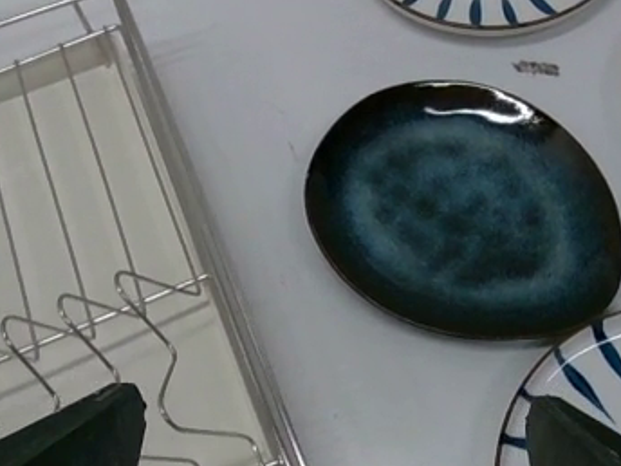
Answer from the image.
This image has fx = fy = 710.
- Identify whether the dark blue plate @ 464,206 is left or right of the gripper in the image.
- right
- How far in the gripper's pointing direction does the dark blue plate @ 464,206 lie beyond the fingertips? Measure in inches.
- 9.8 inches.
